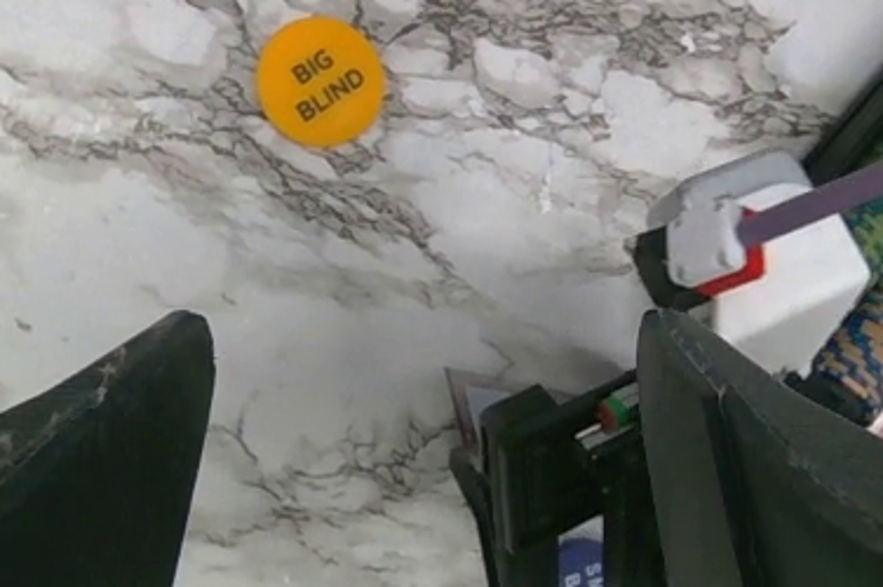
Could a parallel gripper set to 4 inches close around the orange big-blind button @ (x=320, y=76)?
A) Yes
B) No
A)
